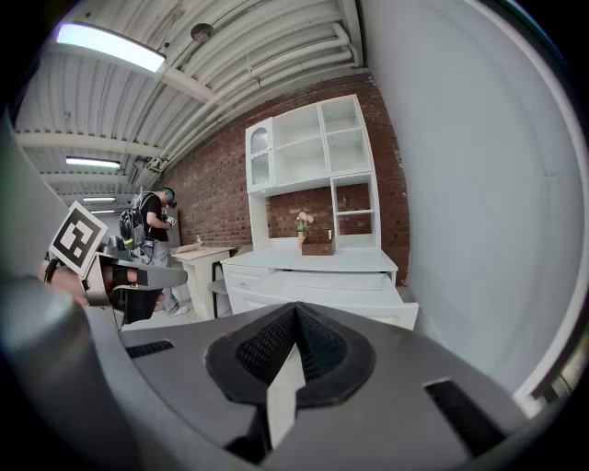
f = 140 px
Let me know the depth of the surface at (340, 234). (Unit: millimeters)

1200

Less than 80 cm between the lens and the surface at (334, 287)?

yep

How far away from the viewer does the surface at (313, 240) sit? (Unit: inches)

37.3

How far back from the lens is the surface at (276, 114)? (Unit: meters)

1.318

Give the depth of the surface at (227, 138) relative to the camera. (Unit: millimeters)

1626

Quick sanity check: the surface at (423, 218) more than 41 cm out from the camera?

yep

